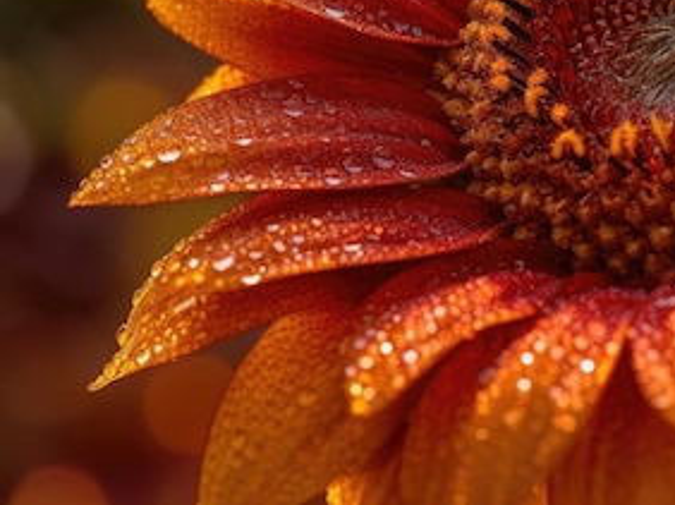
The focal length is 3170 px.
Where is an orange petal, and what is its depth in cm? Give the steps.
Location: (278, 142)
Endpoints: (82, 185), (446, 123)
Size in pixels = √((446 − 82)² + (185 − 123)²) = 369 px
Physical size ≈ 3.6 cm
Distance from the camera = focal length × physical size ÷ size in pixels = 3170 × 3.6 ÷ 369 = 30.9 cm
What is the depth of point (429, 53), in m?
0.342
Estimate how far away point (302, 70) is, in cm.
33.3
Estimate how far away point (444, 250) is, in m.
0.300
